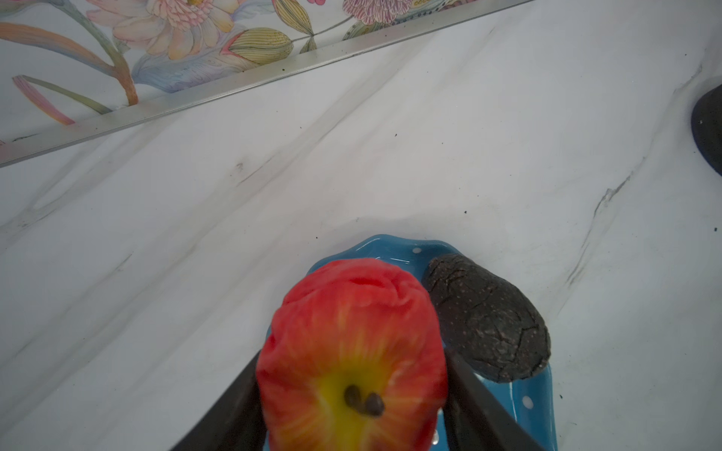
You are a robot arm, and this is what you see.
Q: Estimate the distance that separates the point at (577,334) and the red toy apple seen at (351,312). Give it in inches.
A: It comes to 8.6 in.
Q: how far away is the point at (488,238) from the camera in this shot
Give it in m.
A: 0.215 m or so.
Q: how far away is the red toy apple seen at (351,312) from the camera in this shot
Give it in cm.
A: The depth is 7.0 cm.
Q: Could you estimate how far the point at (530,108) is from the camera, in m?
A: 0.246 m.
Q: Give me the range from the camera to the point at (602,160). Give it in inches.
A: Maybe 9.1 in.
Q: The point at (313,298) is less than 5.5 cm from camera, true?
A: nope
